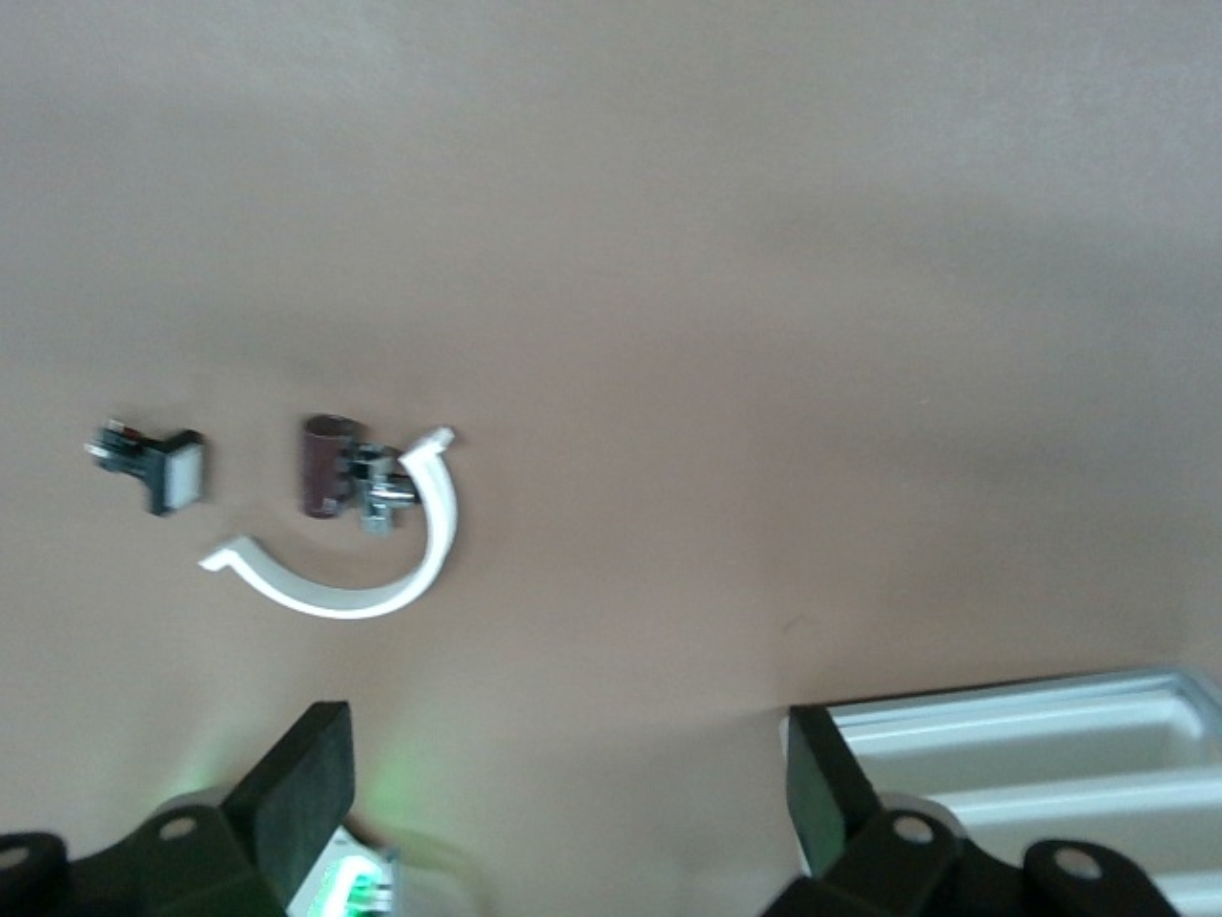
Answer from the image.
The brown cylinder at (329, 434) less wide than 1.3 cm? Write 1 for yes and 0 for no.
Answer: 0
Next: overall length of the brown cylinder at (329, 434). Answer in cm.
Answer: It measures roughly 6.4 cm.
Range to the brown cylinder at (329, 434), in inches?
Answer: Roughly 17.7 in from the viewpoint.
